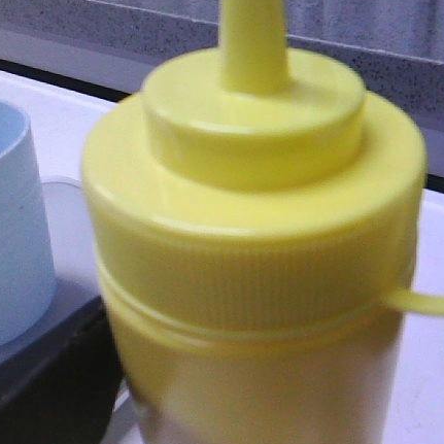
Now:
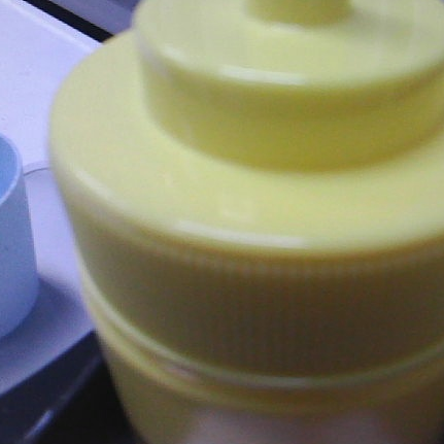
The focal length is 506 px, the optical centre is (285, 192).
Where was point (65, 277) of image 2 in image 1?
[81, 273]
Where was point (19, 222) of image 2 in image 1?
[32, 180]
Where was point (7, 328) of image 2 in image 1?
[26, 321]
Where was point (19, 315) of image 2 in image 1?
[37, 307]
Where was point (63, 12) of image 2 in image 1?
[42, 75]
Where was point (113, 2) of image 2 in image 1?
[92, 49]
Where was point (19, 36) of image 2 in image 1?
[0, 100]
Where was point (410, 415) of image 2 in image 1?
on the gripper
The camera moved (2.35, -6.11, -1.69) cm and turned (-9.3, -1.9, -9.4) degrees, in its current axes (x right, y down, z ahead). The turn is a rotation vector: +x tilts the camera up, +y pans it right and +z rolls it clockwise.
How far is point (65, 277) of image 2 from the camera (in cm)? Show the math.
Same point in image 1: (81, 273)
Lens distortion: small
With the camera's turn undone = (81, 273) rotated by (9.3, 1.9, 9.4) degrees = (98, 158)
Shift in y = 158 - 277 = -119 px
Pixels from centre = 158 - 192 = -34 px
Depth = (focal length · move down - pixels from centre · move ahead) / shift = (506 · (-6.11) - (-34) · (-1.69)) / (-119) = (-3091.66 - 57.46) / (-119) = -3149.12 / (-119) = 26.5 cm
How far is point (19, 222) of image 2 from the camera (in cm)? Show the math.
Same point in image 1: (32, 180)
Lens distortion: small
With the camera's turn undone = (32, 180) rotated by (9.3, 1.9, 9.4) degrees = (59, 57)
Shift in y = 57 - 222 = -165 px
Pixels from centre = 57 - 192 = -135 px
Depth = (focal length · move down - pixels from centre · move ahead) / shift = (506 · (-6.11) - (-135) · (-1.69)) / (-165) = (-3091.66 - 228.15) / (-165) = -3319.81 / (-165) = 20.1 cm
